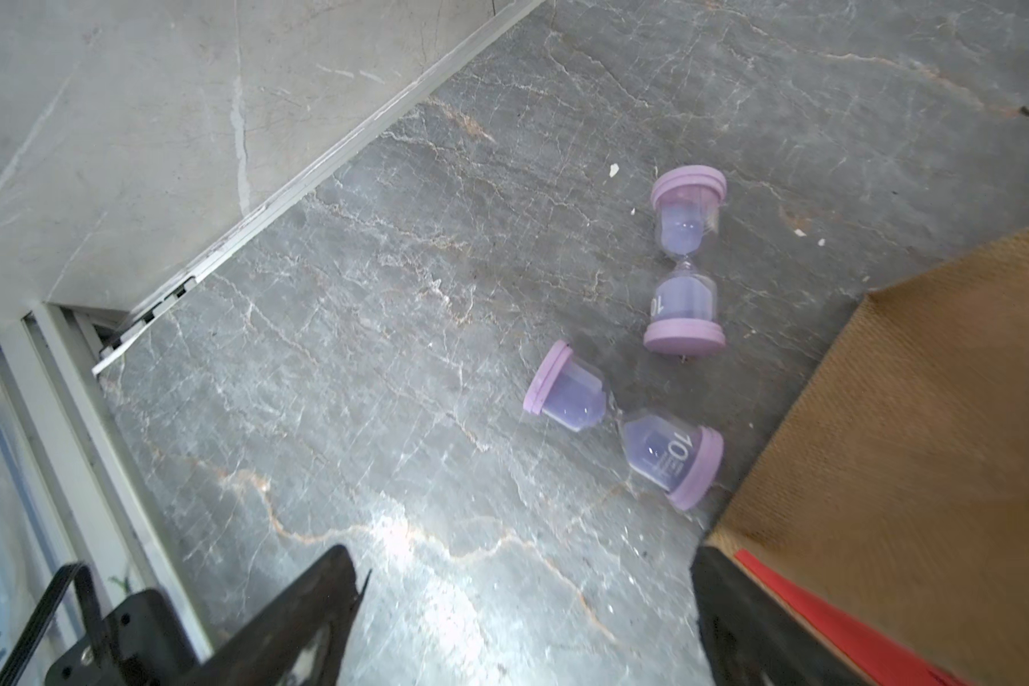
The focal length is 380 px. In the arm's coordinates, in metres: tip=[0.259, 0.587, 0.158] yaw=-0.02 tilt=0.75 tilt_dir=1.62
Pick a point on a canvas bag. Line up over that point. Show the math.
Canvas bag: pixel (949, 414)
Spot straight below the gripper: (548, 504)
Error right in the image ≈ 0.179 m
Error up in the image ≈ 0.043 m
Image right, in the arm's axes = (cos(yaw), sin(yaw)) = (cos(-0.02), sin(-0.02)) = (1.000, -0.020)
Image up, in the arm's axes = (-sin(yaw), cos(yaw)) = (0.020, 1.000)
Move = error right * image right + error up * image up = 0.179 * (1.000, -0.020) + 0.043 * (0.020, 1.000) = (0.180, 0.039) m
Goal = tip + move = (0.259, 0.587) + (0.180, 0.039) = (0.439, 0.626) m
Length of the move = sqrt(0.180^2 + 0.039^2) = 0.184 m
Lined up already (within 0.02 m)? 0.184 >= 0.02, so no
